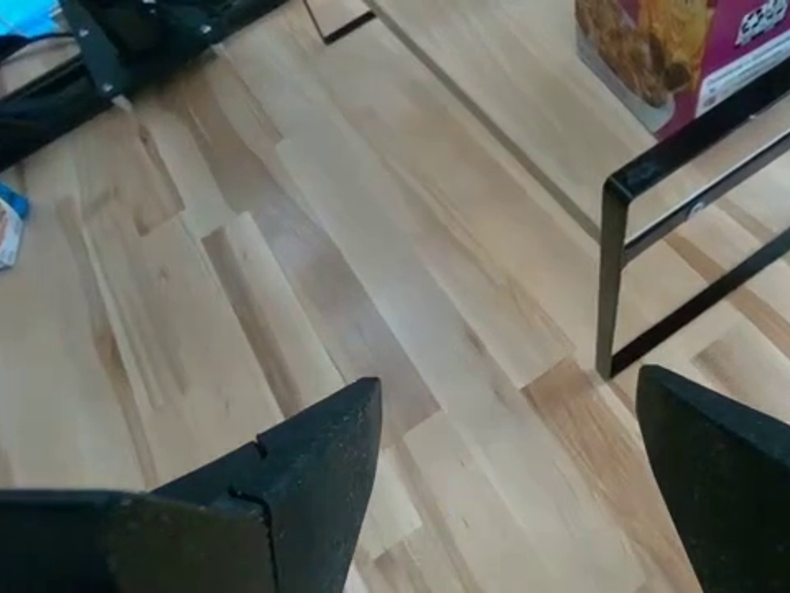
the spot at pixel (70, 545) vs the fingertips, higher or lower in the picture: lower
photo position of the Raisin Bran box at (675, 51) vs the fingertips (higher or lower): higher
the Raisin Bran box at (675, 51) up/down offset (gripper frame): up: 69mm
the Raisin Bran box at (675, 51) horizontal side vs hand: right
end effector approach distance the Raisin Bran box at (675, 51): 82mm
